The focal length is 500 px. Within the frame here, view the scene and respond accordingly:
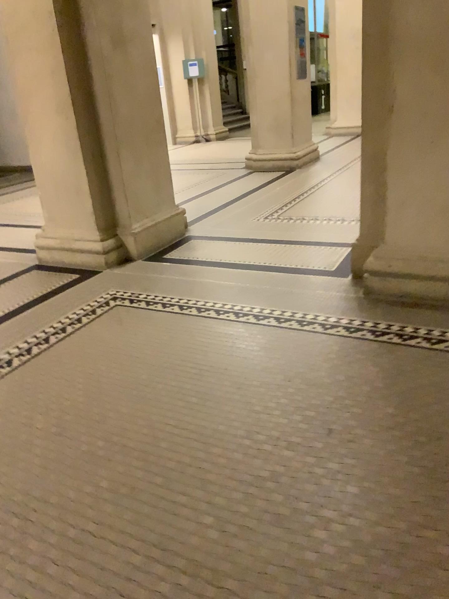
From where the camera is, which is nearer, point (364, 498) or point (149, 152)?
point (364, 498)

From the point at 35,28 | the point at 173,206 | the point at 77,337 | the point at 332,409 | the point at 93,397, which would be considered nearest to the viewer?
the point at 332,409

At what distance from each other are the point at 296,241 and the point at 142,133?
145 cm

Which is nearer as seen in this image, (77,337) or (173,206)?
(77,337)

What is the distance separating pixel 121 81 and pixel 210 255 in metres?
1.39

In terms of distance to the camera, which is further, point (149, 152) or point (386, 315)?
point (149, 152)

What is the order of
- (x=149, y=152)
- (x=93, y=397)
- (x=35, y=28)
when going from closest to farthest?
(x=93, y=397), (x=35, y=28), (x=149, y=152)

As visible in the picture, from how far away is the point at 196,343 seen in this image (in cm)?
251

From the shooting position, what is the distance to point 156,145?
13.1 ft

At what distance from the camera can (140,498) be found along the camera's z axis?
5.16 ft

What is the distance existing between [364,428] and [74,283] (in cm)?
243

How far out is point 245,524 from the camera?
1443 mm

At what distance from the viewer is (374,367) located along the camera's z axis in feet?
7.04

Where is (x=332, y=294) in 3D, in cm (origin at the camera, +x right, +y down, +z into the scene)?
(63, 1, 288)

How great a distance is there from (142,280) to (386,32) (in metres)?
2.06

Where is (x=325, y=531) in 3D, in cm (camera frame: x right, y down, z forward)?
(28, 67, 139)

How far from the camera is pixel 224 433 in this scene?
1835 mm

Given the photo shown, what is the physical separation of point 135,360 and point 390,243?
155 cm

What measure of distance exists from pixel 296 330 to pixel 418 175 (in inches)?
39.9

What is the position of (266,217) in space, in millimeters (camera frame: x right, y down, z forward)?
(401, -700, 4637)

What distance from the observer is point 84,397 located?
85.0 inches

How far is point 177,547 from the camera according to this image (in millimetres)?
1388

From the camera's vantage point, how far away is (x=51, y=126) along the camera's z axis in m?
3.62
